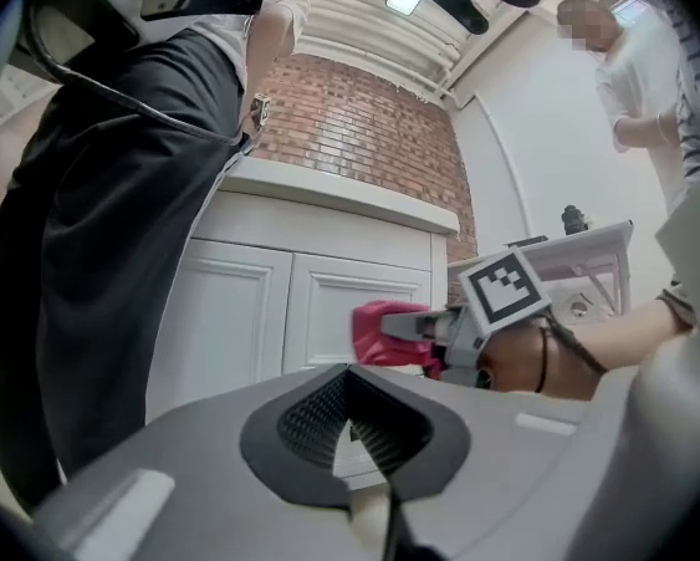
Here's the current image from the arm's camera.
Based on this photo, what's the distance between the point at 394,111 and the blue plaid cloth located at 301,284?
no blue plaid cloth in this image

which is deeper the point at 367,384 or the point at 397,219
the point at 397,219

Which of the point at 376,110 and the cloth is the camera farther from?
the point at 376,110

